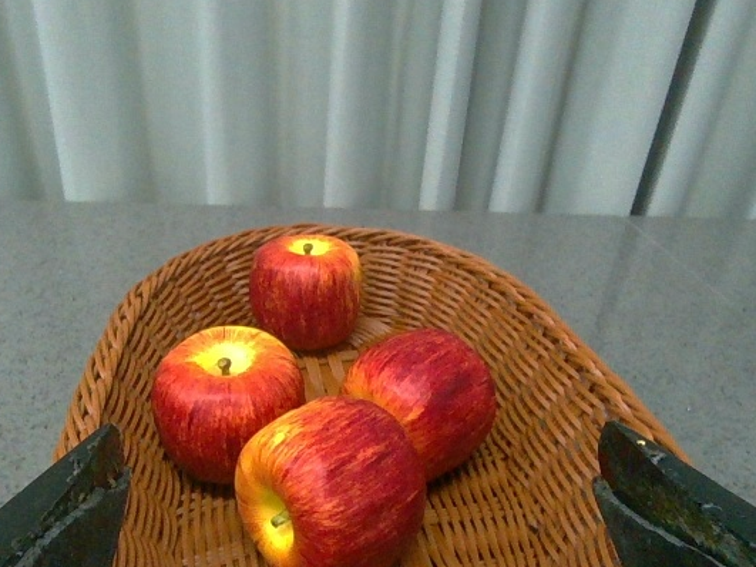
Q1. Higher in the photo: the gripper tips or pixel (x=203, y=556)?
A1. the gripper tips

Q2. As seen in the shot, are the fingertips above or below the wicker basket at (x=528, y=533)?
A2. above

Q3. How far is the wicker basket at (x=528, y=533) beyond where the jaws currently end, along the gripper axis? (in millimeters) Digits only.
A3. 89

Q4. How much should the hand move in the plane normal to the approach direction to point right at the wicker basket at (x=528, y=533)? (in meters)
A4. 0.092 right and 0.140 down

